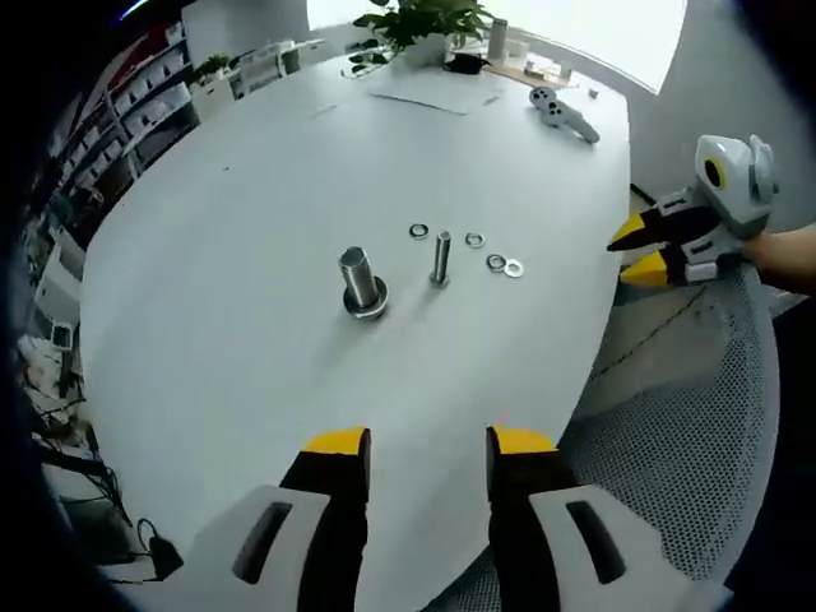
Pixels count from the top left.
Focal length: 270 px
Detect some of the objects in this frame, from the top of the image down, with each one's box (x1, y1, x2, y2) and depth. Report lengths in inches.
- white game controller: [529, 87, 599, 144], 14.9 in
- metal washer: [409, 223, 430, 240], 10.3 in
- large silver bolt: [430, 231, 451, 288], 8.8 in
- metal washer: [464, 232, 484, 249], 10.2 in
- large silver bolt: [339, 246, 388, 320], 7.8 in
- metal washer: [486, 254, 507, 273], 9.8 in
- metal washer: [504, 259, 524, 278], 9.7 in
- metal washer: [343, 277, 389, 320], 8.3 in

